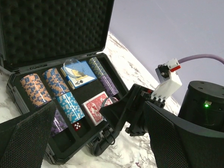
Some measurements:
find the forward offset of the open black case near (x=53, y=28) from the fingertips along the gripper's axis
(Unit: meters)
0.25 m
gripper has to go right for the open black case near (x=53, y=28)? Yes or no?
no
